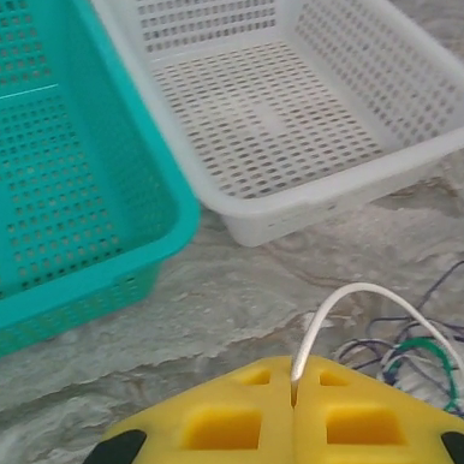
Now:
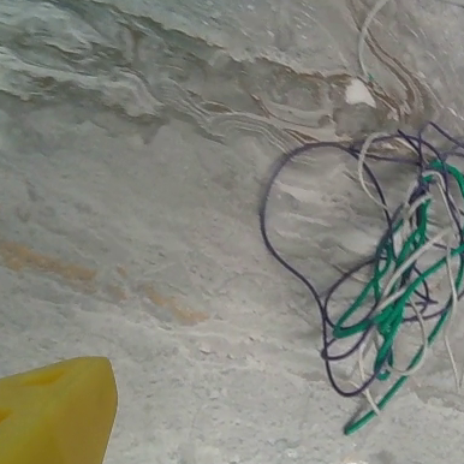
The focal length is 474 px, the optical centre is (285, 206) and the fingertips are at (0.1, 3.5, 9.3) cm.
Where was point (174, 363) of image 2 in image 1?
out of view
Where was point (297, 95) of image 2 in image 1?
[269, 354]
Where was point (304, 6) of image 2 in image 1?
[245, 284]
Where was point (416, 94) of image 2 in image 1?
[360, 293]
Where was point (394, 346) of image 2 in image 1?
out of view
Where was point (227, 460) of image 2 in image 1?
out of view
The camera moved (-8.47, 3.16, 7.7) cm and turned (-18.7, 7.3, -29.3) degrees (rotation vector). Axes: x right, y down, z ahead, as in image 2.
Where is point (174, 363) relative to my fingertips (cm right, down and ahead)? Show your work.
Same point in image 1: out of view, so can't triangulate
Depth ≈ 21.3 cm
Right of the camera = (x - centre x) · depth / focal length = (174 - 285) · 21.3 / 474 = -5.0 cm
Down from the camera = (y - centre y) · depth / focal length = (363 - 206) · 21.3 / 474 = 7.1 cm
From the fingertips = (right, down, depth) - fingertips = (-5.0, 7.1, 21.3) - (0.1, 3.5, 9.3) = (-5.1, 3.6, 12.0) cm
Between the fingers? no
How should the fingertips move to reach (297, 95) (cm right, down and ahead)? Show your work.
Same point in image 1: (269, 354)
Lens distortion: small
Without the rotation = (269, 354) rotated by (18.7, -7.3, 29.3) degrees = (181, 161)
Disparity in x = 181 - 297 = -116 px
Pixels from centre = 181 - 285 = -104 px
Depth = (focal length · move right - pixels from centre · move ahead) / disparity = (474 · (-8.47) - (-104) · 7.7) / (-116) = (-4014.78 - (-800.8)) / (-116) = -3213.98 / (-116) = 27.7 cm
Right of the camera = (x - centre x) · depth / focal length = (297 - 285) · 27.7 / 474 = 0.7 cm
Down from the camera = (y - centre y) · depth / focal length = (95 - 206) · 27.7 / 474 = -6.5 cm
From the fingertips = (right, down, depth) - fingertips = (0.7, -6.5, 27.7) - (0.1, 3.5, 9.3) = (0.6, -10.0, 18.4) cm
Between the fingers? no
